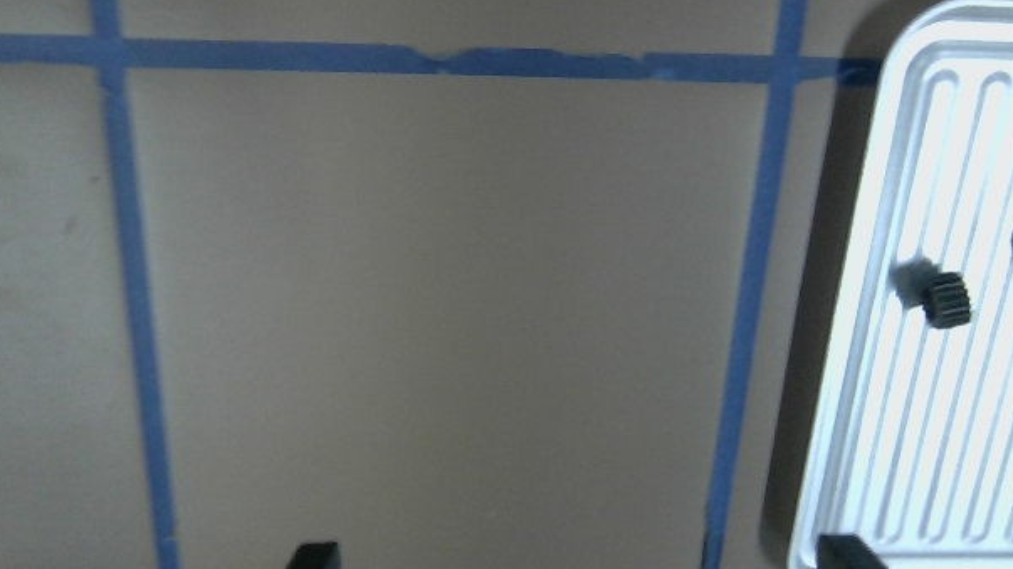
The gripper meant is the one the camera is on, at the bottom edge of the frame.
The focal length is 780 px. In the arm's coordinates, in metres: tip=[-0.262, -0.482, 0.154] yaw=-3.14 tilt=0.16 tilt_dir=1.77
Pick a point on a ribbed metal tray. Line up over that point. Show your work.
Ribbed metal tray: at (928, 454)
Spot straight below the gripper: (531, 308)
Offset right in the picture ~ 0.173 m
Offset up in the picture ~ -0.074 m
Picture right, in the arm's axes = (cos(yaw), sin(yaw)) = (cos(-3.14), sin(-3.14)) = (-1.000, -0.002)
Picture up, in the arm's axes = (-sin(yaw), cos(yaw)) = (0.002, -1.000)
Move = offset right * picture right + offset up * picture up = 0.173 * (-1.000, -0.002) + (-0.074) * (0.002, -1.000) = (-0.173, 0.074) m
Goal = tip + move = (-0.262, -0.482) + (-0.173, 0.074) = (-0.435, -0.408) m
Length of the move = sqrt((-0.173)**2 + 0.074**2) = 0.188 m
Lined up to begin with (within 0.02 m)? 0.188 >= 0.02, so no
